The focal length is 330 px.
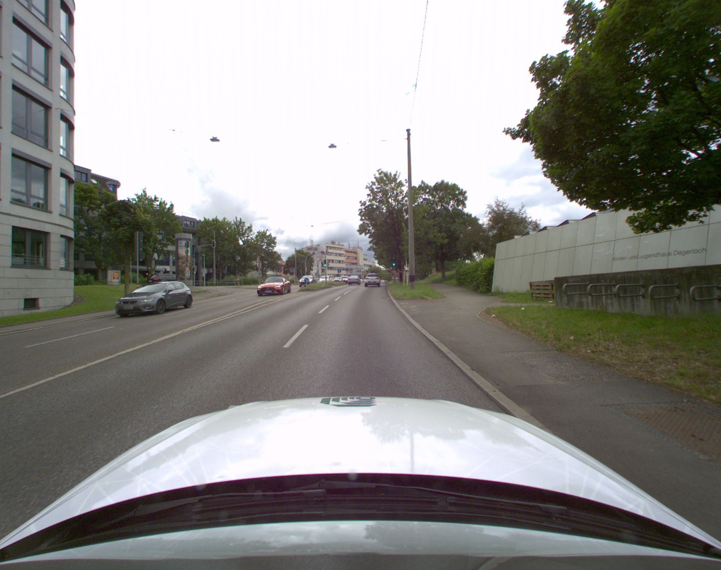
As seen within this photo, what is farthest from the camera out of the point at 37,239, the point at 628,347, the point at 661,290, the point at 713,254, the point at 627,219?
the point at 37,239

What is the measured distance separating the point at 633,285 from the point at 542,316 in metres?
2.24

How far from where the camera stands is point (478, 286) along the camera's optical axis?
80.2 ft

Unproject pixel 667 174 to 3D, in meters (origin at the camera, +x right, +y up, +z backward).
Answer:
(4.36, 1.57, -4.95)

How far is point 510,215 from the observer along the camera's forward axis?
26.9m

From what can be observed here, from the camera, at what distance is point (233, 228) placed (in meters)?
69.6

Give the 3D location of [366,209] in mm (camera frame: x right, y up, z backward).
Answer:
(443, 7452, -33091)

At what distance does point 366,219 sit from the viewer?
3604 cm

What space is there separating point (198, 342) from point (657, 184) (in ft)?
29.3

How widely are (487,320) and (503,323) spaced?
27.9 inches

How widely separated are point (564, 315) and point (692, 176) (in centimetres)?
505

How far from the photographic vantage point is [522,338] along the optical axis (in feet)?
23.5

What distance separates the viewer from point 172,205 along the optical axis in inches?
2033

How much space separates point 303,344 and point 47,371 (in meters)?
4.28

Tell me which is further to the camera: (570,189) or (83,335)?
(83,335)

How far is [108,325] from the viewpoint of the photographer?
10.9m

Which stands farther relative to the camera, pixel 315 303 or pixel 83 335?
pixel 315 303

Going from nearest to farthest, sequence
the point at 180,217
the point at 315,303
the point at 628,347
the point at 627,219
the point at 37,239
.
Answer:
1. the point at 628,347
2. the point at 627,219
3. the point at 315,303
4. the point at 37,239
5. the point at 180,217

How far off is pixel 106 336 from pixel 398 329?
764 cm

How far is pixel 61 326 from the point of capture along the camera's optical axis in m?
11.4

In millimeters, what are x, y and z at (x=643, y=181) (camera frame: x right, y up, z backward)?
(5124, 1868, -6296)

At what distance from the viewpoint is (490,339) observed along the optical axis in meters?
7.29

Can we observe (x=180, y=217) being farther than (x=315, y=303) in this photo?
Yes
